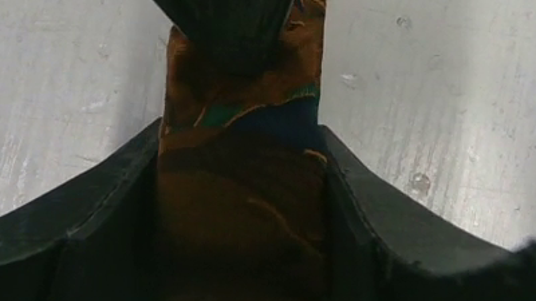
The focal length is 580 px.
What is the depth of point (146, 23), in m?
0.156
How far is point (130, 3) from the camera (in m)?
0.156
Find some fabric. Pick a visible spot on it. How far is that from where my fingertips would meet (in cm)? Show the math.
Where the fingertips would meet: at (242, 134), depth ≈ 14.9 cm
Fabric: at (239, 174), depth ≈ 11.6 cm
Forward = object depth − fingertip depth = 11.6 − 14.9 = -3.3 cm
Right of the fingertips ≈ 0.1 cm
Down from the fingertips ≈ 0.4 cm
Straight-line distance = √(forward² + right² + down²) = √((-3.3)² + 0.1² + 0.4²) = 3.3 cm
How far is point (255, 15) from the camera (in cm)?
10.1
